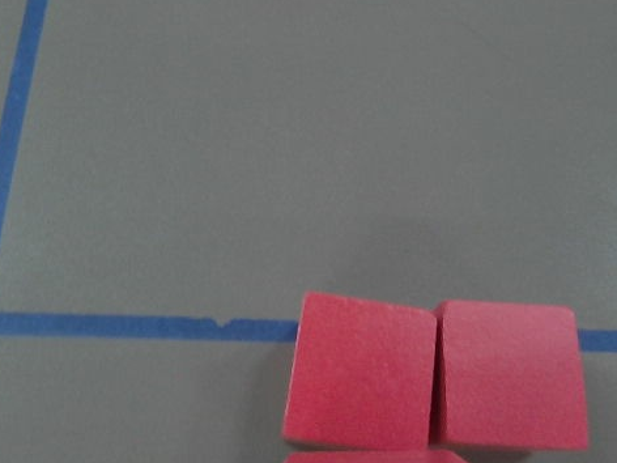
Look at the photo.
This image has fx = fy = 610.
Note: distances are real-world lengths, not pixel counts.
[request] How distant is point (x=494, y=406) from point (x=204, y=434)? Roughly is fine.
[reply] Approx. 116 millimeters.
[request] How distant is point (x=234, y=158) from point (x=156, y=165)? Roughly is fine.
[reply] Approx. 36 millimeters.
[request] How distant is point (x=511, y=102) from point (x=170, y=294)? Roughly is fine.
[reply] Approx. 194 millimeters.
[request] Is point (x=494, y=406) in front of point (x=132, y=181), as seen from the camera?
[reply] Yep.
